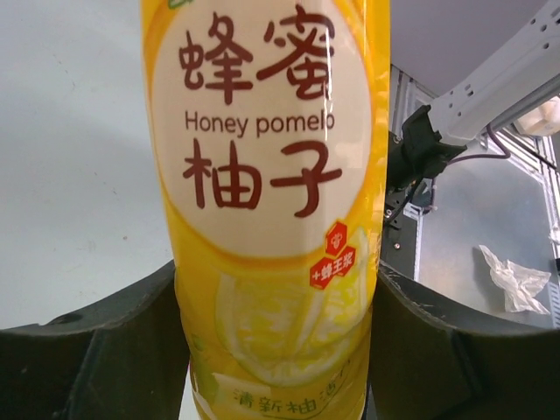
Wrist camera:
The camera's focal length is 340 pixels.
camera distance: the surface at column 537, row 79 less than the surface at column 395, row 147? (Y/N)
Y

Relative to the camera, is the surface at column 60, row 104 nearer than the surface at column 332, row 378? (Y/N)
N

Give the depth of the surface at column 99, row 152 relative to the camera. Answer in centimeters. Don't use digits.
Forty-one centimetres

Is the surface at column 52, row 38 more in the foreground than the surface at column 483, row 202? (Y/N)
Y

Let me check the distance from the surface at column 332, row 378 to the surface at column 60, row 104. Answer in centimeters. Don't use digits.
Forty-six centimetres

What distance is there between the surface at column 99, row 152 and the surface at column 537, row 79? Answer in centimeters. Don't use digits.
Fifty-one centimetres

